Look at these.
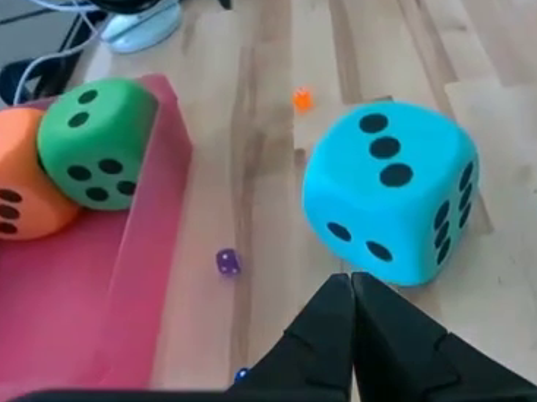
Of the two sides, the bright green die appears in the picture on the left.
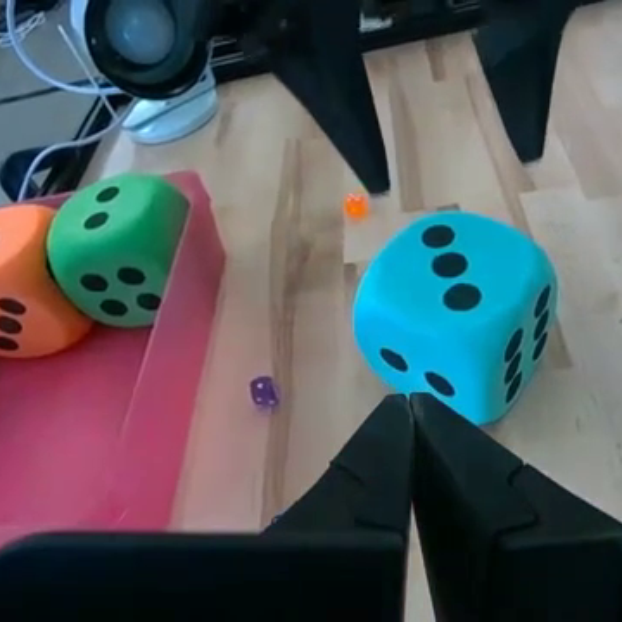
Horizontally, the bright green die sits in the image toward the left.
